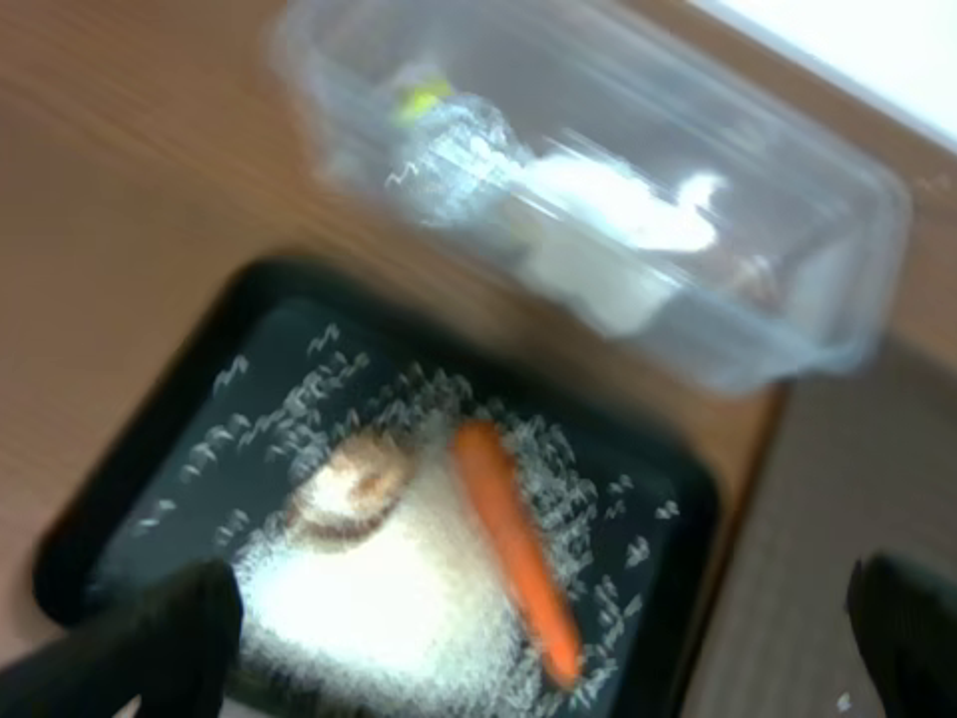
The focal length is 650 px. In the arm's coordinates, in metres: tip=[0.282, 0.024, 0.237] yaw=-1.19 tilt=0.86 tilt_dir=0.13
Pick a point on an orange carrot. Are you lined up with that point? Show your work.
Orange carrot: at (511, 529)
Where the gripper would land if lowered straight down: (404, 601)
Offset right in the image ≈ 0.047 m
Offset up in the image ≈ 0.033 m
Image right, in the arm's axes = (cos(yaw), sin(yaw)) = (cos(-1.19), sin(-1.19)) = (0.372, -0.928)
Image up, in the arm's axes = (-sin(yaw), cos(yaw)) = (0.928, 0.372)
Move = offset right × image right + offset up × image up = 0.047 × (0.372, -0.928) + 0.033 × (0.928, 0.372) = (0.048, -0.031) m
New position = tip + move = (0.282, 0.024) + (0.048, -0.031) = (0.330, -0.007) m
Distance to move = √(0.048² + (-0.031)²) = 0.057 m
Lined up (within 0.02 m)? 0.057 ≥ 0.02, so no
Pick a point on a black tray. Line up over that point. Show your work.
Black tray: at (164, 479)
Where the gripper would land if lowered straight down: (404, 601)
Offset right in the image ≈ -0.116 m
Offset up in the image ≈ 0.053 m
Image right, in the arm's axes = (cos(yaw), sin(yaw)) = (cos(-1.19), sin(-1.19)) = (0.372, -0.928)
Image up, in the arm's axes = (-sin(yaw), cos(yaw)) = (0.928, 0.372)
Move = offset right × image right + offset up × image up = -0.116 × (0.372, -0.928) + 0.053 × (0.928, 0.372) = (0.006, 0.127) m
New position = tip + move = (0.282, 0.024) + (0.006, 0.127) = (0.288, 0.151) m
Distance to move = √(0.006² + 0.127²) = 0.127 m
Lined up before moving (within 0.02 m)? 0.127 ≥ 0.02, so no
